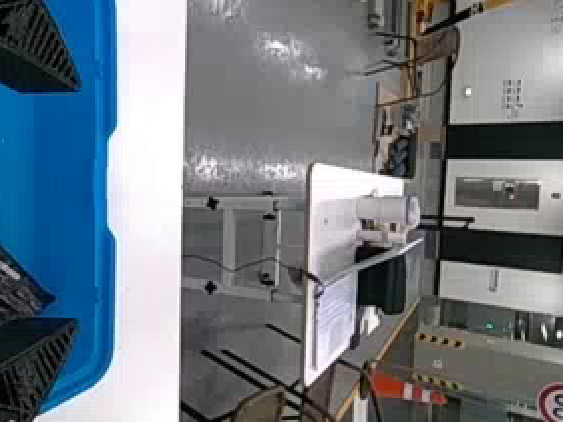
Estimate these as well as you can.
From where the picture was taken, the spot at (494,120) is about 28.1 feet away.
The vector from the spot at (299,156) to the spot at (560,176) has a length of 23.7 feet.
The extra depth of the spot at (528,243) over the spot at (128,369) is 26.4 feet.
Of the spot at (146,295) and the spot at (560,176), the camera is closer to the spot at (146,295).
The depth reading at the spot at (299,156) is 9.4 feet.
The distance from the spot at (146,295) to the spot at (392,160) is 15.9 feet.
